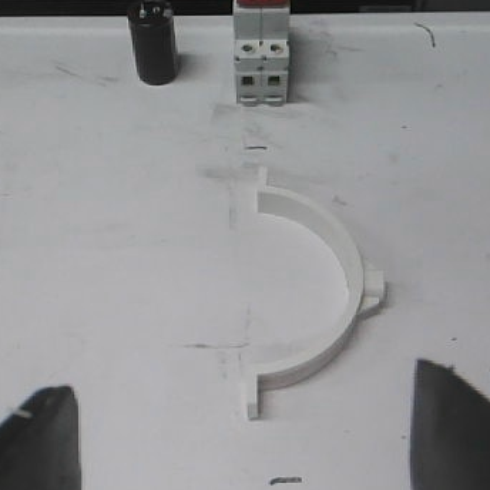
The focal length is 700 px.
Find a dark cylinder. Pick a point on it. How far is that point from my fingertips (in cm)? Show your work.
Where the fingertips would meet: pixel (254, 433), depth ≈ 11.7 cm
Dark cylinder: pixel (150, 16), depth ≈ 45.7 cm
Forward = object depth - fingertip depth = 45.7 - 11.7 = 34.0 cm
Right of the fingertips ≈ -5.9 cm
Down from the fingertips ≈ -17.8 cm
Straight-line distance = √(forward² + right² + down²) = √(34.0² + (-5.9)² + (-17.8)²) = 38.8 cm
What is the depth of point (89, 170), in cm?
45.2
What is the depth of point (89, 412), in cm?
36.0
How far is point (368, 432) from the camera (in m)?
0.350
